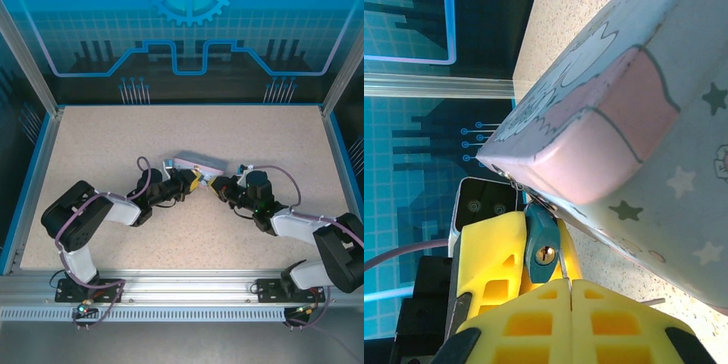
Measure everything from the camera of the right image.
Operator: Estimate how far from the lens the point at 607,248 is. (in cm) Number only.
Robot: 33.0
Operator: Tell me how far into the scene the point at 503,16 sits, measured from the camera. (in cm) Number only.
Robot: 61.0
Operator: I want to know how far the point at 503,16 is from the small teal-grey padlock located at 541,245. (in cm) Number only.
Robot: 61.9
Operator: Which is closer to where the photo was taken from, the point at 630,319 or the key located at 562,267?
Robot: point at 630,319
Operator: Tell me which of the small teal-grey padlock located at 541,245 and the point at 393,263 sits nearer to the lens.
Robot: small teal-grey padlock located at 541,245
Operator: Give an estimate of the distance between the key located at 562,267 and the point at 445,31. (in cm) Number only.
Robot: 65.8
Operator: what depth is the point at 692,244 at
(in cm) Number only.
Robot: 6.7
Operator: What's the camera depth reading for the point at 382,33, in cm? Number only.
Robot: 62.7
